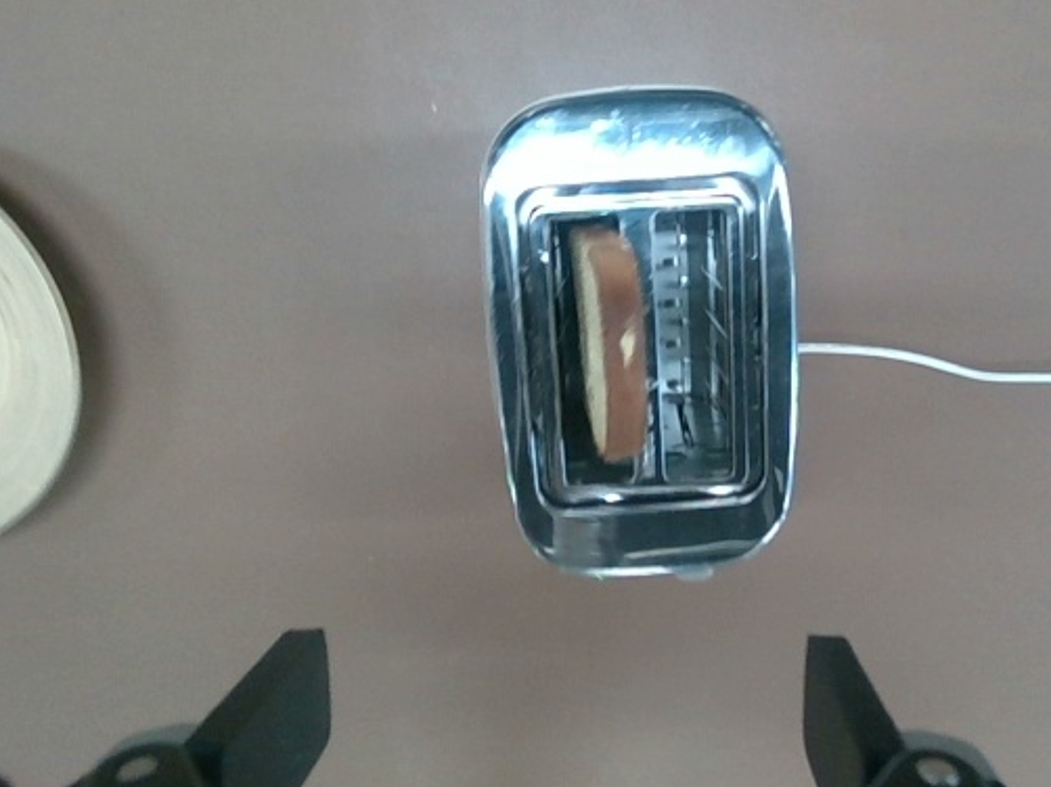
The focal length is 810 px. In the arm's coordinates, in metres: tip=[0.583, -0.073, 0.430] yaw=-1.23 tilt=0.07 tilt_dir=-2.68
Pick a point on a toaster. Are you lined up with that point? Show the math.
Toaster: at (637, 333)
Spot straight below the gripper: (596, 402)
Gap right in the image ≈ 0.018 m
Gap up in the image ≈ 0.034 m
Image right, in the arm's axes = (cos(yaw), sin(yaw)) = (cos(-1.23), sin(-1.23)) = (0.334, -0.942)
Image up, in the arm's axes = (-sin(yaw), cos(yaw)) = (0.942, 0.334)
Move = gap right × image right + gap up × image up = 0.018 × (0.334, -0.942) + 0.034 × (0.942, 0.334) = (0.038, -0.006) m
Target = tip + move = (0.583, -0.073) + (0.038, -0.006) = (0.621, -0.079) m
Distance to move = √(0.038² + (-0.006)²) = 0.038 m
Lined up (within 0.02 m)? 0.038 ≥ 0.02, so no
